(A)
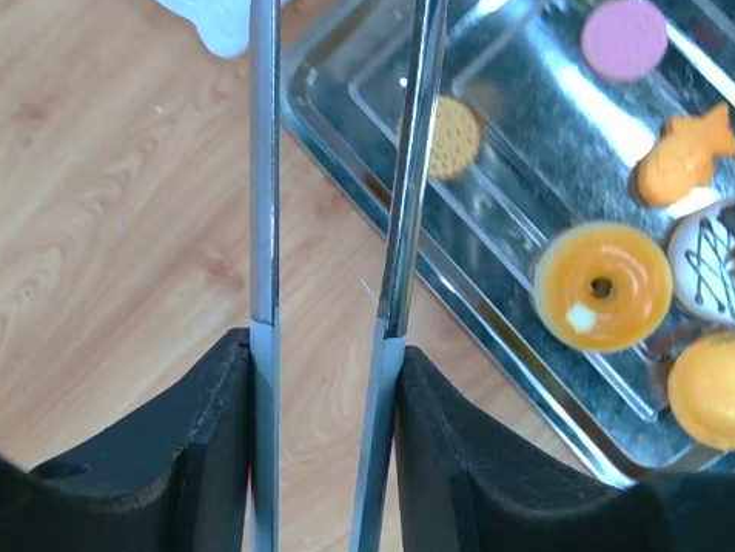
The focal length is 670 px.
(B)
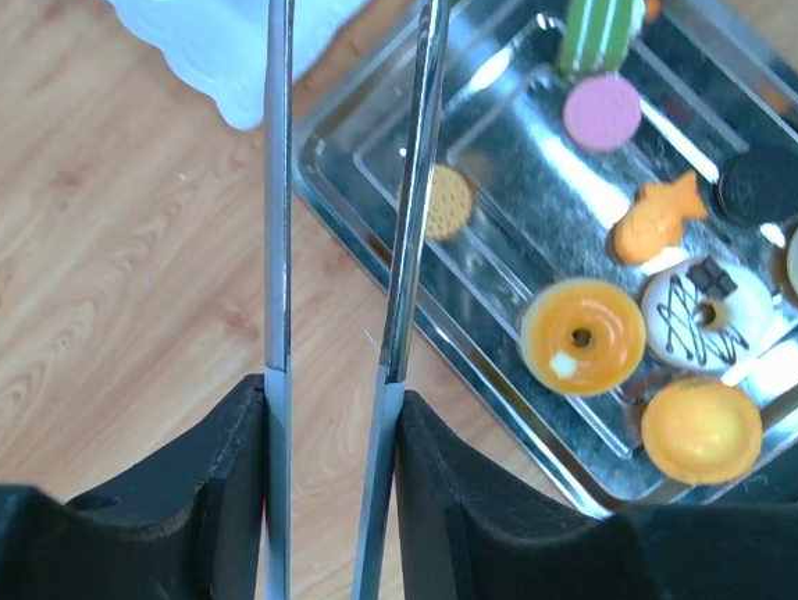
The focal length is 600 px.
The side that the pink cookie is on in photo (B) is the right.
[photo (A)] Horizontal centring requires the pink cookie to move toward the left.
